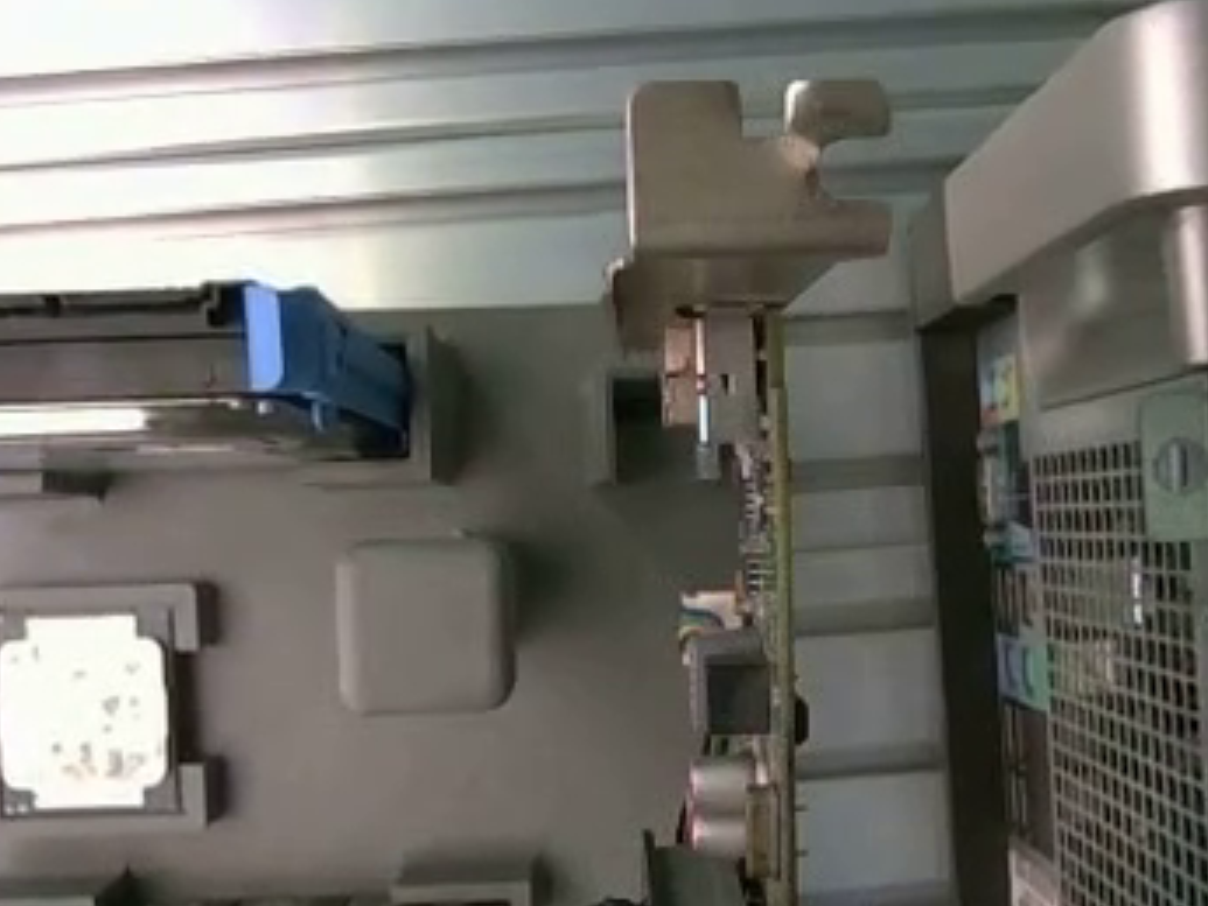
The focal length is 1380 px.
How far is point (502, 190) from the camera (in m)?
0.372
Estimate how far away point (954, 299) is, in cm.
32.4
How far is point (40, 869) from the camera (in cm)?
36.9
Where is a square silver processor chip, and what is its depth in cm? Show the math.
Position in the image: (82, 701)
Opposite edges: (82, 617), (82, 809)
Apparent size = 809 − 617 = 192 px
Actual size ≈ 5.0 cm
Depth = focal length × actual size ÷ apparent size = 1380 × 5.0 ÷ 192 = 35.9 cm
